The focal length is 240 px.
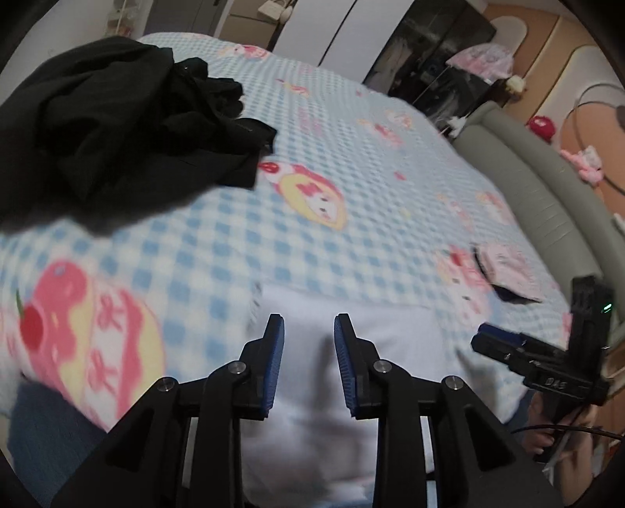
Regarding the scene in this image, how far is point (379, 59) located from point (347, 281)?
6.744 ft

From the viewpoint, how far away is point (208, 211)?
0.215 meters

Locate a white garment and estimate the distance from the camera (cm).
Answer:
(311,371), 13.7 cm

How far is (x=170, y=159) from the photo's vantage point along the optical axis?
0.667 ft

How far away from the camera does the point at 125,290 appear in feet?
0.406

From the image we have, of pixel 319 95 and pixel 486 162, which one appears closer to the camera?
pixel 319 95

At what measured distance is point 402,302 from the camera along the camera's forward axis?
25.4 centimetres

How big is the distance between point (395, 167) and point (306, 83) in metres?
0.492

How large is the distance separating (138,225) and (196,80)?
0.649 ft

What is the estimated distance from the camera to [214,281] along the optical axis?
0.164 metres

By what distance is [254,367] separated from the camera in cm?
8.0

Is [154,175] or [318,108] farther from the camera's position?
[318,108]

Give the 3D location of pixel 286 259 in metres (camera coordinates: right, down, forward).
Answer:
(-0.019, 0.000, 0.220)

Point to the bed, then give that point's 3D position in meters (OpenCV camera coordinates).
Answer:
(352, 176), at (0.080, -0.144, 0.401)

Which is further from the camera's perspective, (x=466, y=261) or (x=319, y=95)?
(x=319, y=95)

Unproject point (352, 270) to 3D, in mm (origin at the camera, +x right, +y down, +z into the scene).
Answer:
(49, 13, 251)

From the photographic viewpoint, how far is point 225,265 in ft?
0.588

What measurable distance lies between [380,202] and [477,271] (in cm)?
27.0

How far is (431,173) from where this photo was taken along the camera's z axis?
2.224 ft
